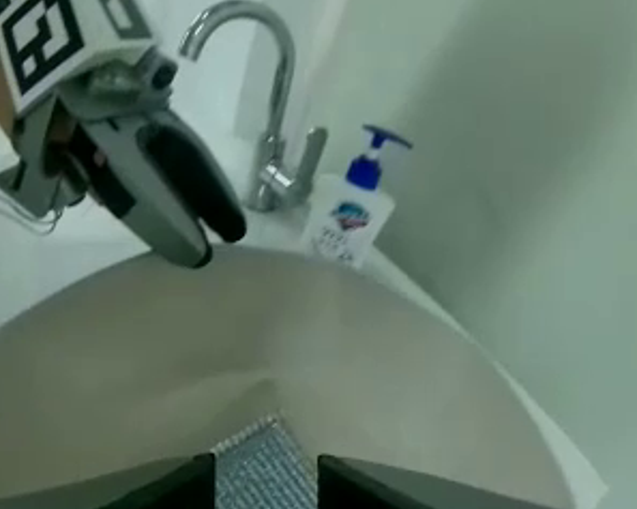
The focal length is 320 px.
Query: What's the z-distance of the spot at (430,284) from the camera?
Result: 468 mm.
Query: What's the z-distance of the spot at (378,175) from the camera?
Result: 308 mm.
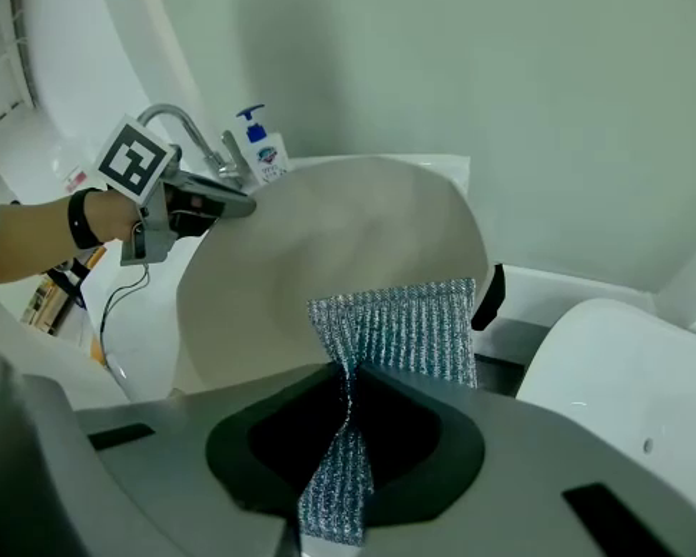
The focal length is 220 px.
Query: What's the z-distance of the spot at (378,142) from the camera?
Result: 421 mm.
Query: What's the z-distance of the scrubber located at (395,328) from the camera?
Result: 115 mm.
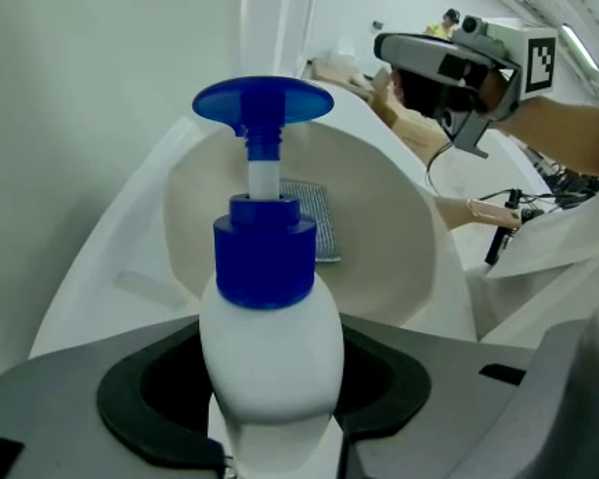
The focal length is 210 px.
Query: What's the z-distance of the scrubber located at (325,230) from the camera?
Result: 301 mm.
Query: What's the z-distance of the white pump bottle located at (267,328) from the camera?
Result: 71 mm.
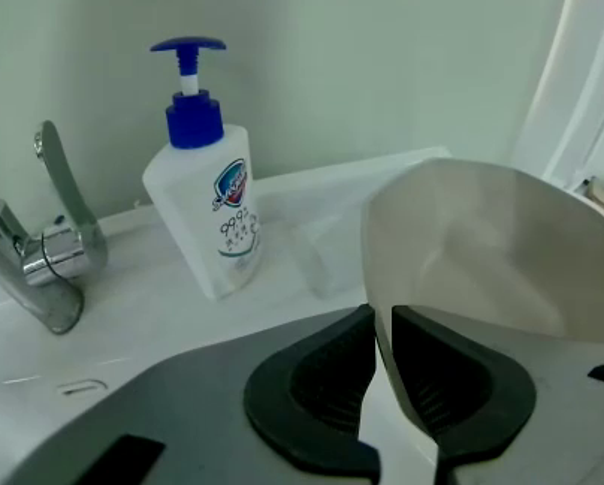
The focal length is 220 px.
Query: What's the z-distance of the spot at (352,95) from the camera?
Result: 304 mm.
Query: What's the z-distance of the soap bottle located at (205,189) from the camera?
Result: 128 mm.
